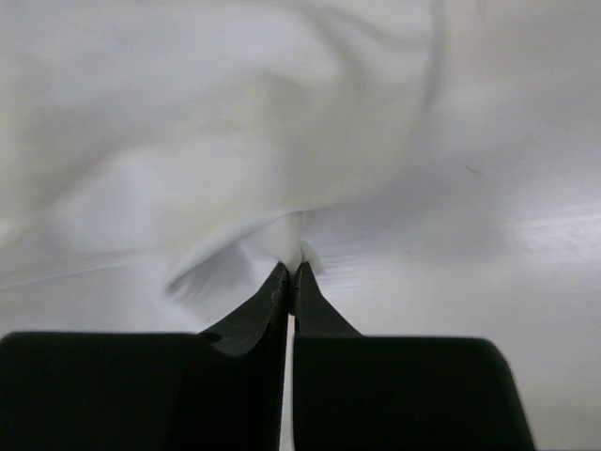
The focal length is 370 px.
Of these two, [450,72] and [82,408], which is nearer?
[82,408]

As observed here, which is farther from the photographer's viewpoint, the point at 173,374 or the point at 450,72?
the point at 450,72

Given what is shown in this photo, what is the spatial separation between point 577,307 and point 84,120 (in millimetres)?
369

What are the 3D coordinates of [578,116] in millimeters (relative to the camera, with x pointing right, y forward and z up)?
(156, 210, 61)

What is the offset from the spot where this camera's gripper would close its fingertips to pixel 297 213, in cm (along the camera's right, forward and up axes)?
(-0.2, 11.0, 2.5)

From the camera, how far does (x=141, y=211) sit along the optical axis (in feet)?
0.90

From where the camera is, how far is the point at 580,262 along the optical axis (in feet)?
0.78

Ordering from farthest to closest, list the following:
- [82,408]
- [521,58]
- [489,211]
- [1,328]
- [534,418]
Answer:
[1,328] → [534,418] → [489,211] → [521,58] → [82,408]

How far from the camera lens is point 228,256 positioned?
27.3 centimetres

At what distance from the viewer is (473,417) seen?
0.03m

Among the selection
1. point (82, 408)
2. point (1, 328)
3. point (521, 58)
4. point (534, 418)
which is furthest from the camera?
point (1, 328)

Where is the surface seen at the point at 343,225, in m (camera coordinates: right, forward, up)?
(0.024, 0.258, -0.002)

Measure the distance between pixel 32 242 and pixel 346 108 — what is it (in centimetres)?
27.6

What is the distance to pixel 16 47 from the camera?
25.0 cm

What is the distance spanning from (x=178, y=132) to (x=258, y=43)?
81 mm

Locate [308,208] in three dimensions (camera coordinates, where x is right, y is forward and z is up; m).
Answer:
(0.000, 0.254, 0.010)

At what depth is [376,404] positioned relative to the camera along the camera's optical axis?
30 millimetres

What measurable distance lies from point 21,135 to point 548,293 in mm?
394

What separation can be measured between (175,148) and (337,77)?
12.1cm

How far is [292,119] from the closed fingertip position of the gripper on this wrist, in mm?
120

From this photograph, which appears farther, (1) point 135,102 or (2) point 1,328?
(2) point 1,328

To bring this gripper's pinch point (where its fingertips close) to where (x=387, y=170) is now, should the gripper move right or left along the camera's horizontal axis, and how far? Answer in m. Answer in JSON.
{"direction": "right", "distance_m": 0.057}

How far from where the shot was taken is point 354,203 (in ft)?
0.82

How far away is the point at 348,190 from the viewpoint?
0.808 feet

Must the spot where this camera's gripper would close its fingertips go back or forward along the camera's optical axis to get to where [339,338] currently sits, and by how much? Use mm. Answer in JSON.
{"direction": "back", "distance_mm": 115}

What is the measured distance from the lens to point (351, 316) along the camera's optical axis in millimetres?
283

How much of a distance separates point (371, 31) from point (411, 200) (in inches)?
4.17
